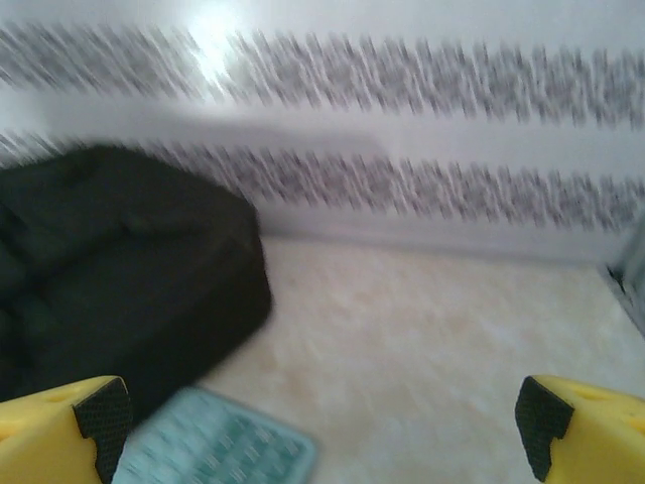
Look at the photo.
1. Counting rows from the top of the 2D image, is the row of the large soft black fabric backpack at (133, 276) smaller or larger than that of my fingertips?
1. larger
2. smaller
2.
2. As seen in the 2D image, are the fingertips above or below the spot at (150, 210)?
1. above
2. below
2.
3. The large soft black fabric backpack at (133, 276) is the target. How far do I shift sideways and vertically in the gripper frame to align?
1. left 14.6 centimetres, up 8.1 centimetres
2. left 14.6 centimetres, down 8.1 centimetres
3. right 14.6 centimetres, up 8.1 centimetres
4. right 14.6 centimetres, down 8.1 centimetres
2.
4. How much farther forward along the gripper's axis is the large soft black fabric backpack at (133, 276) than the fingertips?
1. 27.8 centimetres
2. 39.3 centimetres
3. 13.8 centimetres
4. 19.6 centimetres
4.
